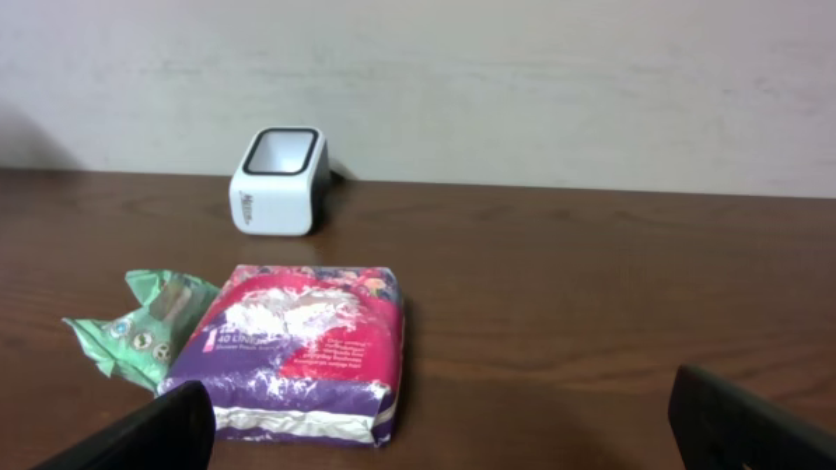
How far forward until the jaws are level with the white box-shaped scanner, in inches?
15.1
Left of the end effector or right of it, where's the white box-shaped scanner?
left
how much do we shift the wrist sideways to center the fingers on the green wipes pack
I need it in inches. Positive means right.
-7.6
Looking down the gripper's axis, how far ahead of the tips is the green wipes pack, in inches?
6.5
